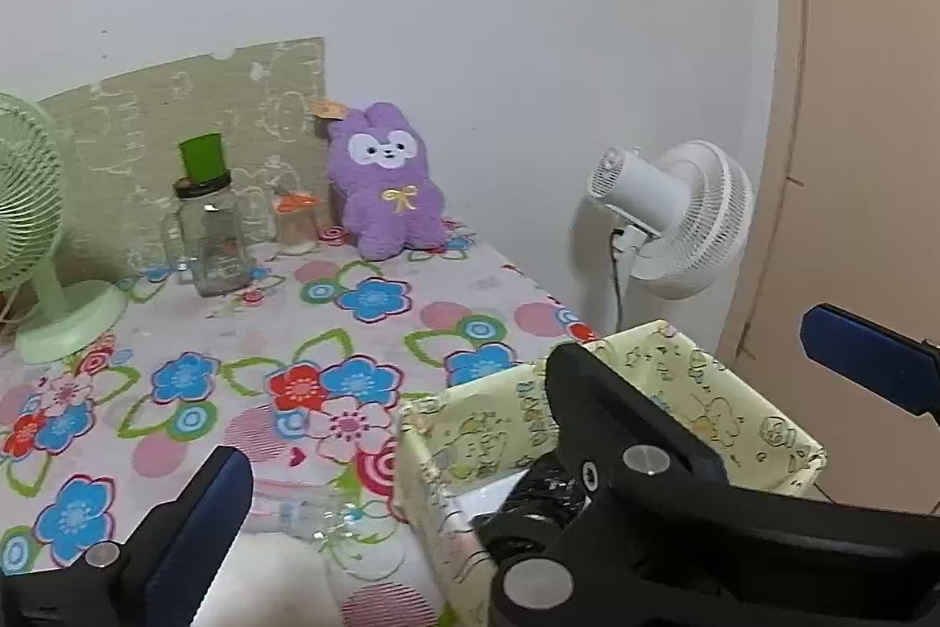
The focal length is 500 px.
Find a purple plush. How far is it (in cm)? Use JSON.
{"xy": [393, 204], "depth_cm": 60.2}
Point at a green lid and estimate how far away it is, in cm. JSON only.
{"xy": [200, 153], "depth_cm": 48.4}
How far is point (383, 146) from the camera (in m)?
0.615
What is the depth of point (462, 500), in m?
0.298
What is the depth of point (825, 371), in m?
0.953
